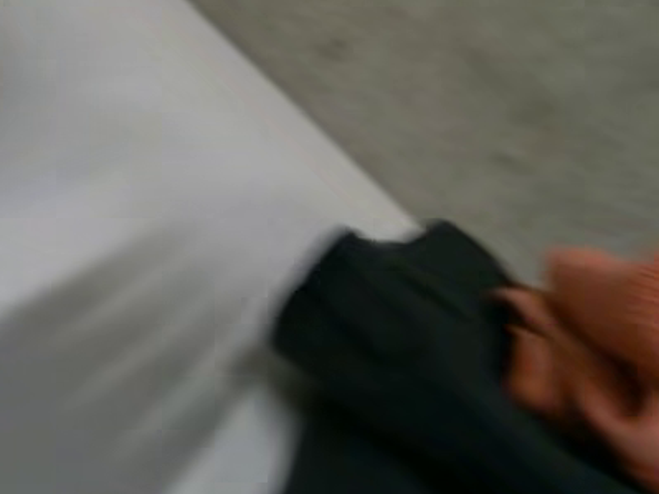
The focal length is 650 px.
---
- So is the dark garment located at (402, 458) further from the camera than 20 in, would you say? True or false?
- False.
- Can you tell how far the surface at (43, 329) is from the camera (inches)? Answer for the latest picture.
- 9.8 in.
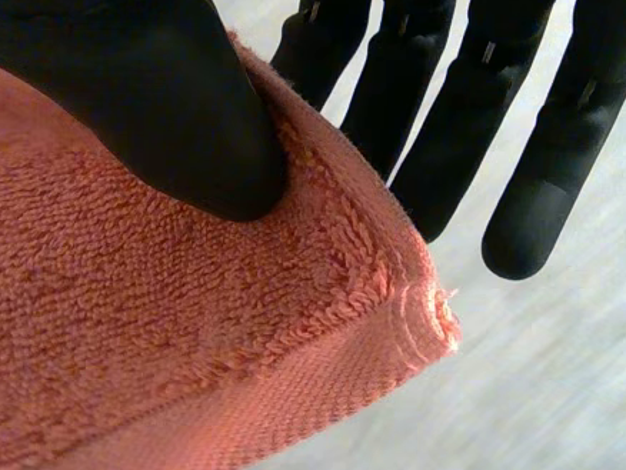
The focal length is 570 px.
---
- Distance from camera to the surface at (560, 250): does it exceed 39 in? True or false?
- False.
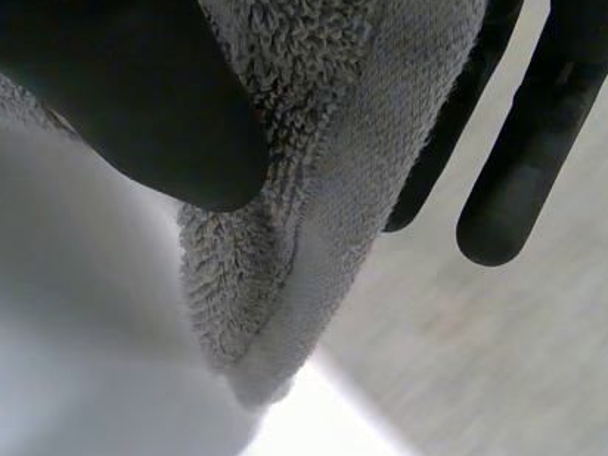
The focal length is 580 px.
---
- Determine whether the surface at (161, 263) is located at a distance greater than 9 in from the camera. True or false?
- True.
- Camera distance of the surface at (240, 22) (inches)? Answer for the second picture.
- 22.7 in.
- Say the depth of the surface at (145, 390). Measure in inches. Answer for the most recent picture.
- 13.5 in.
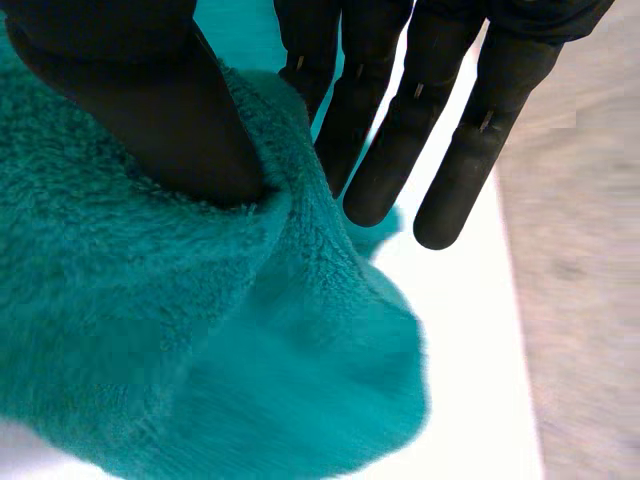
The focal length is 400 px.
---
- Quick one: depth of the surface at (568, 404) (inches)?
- 18.8 in.
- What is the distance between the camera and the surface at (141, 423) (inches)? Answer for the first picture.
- 10.0 in.
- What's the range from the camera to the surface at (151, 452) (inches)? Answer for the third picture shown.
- 12.2 in.
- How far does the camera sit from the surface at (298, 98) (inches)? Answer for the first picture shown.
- 27.1 in.
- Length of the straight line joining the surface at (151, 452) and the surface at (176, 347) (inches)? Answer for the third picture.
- 3.8 in.
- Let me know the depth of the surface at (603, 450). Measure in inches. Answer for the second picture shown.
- 22.0 in.
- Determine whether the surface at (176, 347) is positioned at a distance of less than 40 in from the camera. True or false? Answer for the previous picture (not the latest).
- True.
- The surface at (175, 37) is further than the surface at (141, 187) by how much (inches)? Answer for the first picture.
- 8.2 in.
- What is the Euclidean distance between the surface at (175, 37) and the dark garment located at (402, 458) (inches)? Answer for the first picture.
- 17.7 in.
